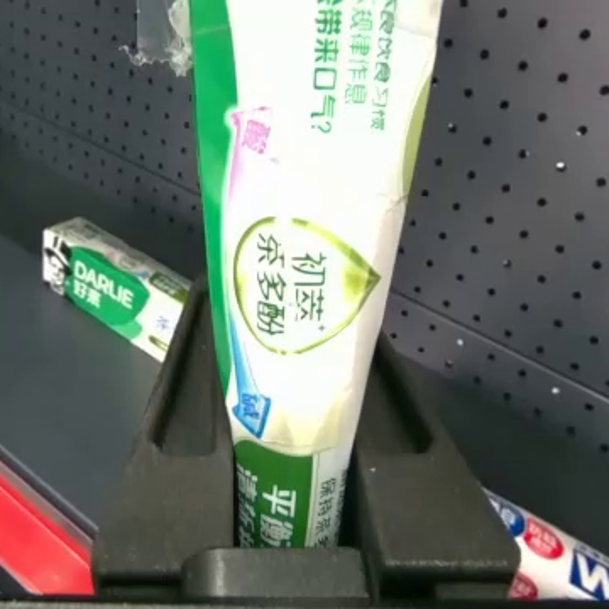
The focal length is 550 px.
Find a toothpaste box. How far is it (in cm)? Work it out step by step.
Location: (98, 273)
Endpoints: (93, 313), (133, 248)
Apparent span = √((133 - 93)² + (313 - 248)²) = 76 px
Real span ≈ 6.2 cm
Distance = focal length · real span / apparent span = 550 · 6.2 / 76 = 44.9 cm
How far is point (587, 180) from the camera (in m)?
0.346
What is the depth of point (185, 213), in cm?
56.9
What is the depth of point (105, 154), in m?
0.580
